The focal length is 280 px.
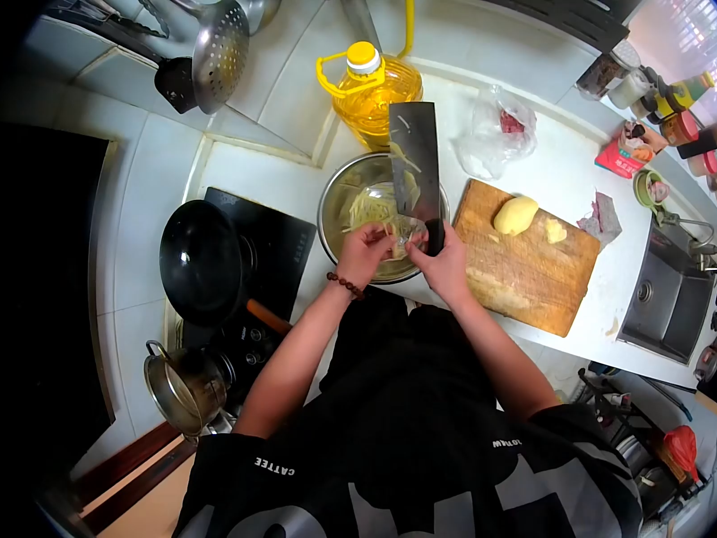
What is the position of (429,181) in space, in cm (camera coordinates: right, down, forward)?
(10.4, -12.9, 38.1)

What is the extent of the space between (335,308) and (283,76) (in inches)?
16.43

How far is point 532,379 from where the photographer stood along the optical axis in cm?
33.2

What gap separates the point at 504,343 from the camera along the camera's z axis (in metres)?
0.373

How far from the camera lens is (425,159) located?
368 millimetres

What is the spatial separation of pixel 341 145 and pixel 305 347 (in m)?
0.537

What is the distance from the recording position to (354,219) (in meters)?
0.669

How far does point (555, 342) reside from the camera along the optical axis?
1.799 feet

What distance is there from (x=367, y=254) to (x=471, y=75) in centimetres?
55.0

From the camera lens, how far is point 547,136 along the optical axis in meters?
0.520

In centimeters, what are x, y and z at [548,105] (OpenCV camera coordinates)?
(47.3, -41.8, 48.1)

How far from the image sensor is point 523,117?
426mm

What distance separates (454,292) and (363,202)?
344 millimetres

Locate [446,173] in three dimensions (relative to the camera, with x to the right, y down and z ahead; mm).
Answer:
(208, -231, 610)

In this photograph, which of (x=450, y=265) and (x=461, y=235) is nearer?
(x=450, y=265)

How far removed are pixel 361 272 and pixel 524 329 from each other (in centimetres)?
46.2

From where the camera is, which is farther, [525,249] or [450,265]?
[525,249]

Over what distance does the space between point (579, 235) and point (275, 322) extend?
745 millimetres

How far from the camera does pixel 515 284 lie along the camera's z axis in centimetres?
57.2

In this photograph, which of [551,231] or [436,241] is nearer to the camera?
[436,241]

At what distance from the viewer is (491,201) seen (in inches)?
22.29
